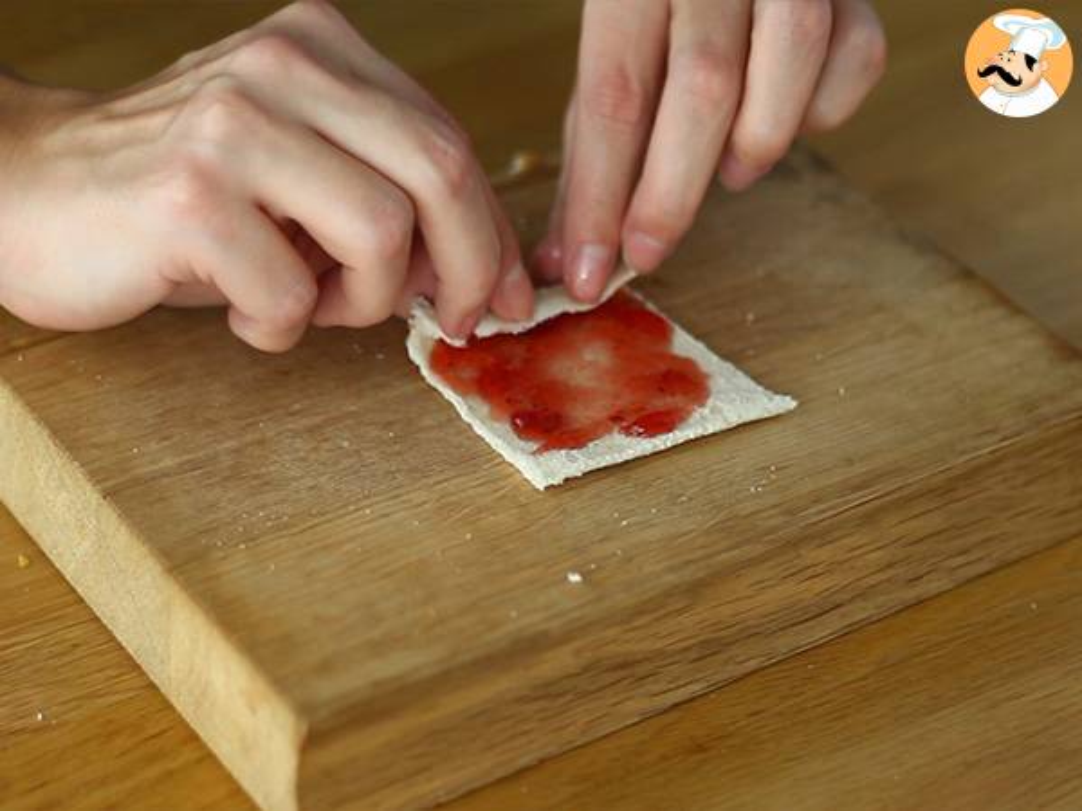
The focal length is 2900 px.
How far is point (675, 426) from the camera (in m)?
0.848
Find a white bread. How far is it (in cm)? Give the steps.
Pixel: (612, 447)
Edge pixels: (421, 372), (792, 408)
Apparent size = sqrt((792 - 421)^2 + (408 - 372)^2) = 373 px
True size: about 11.0 cm
Depth = focal length * true size / apparent size = 2900 * 11.0 / 373 = 85.5 cm
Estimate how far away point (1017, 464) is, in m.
0.857
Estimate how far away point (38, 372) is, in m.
0.864
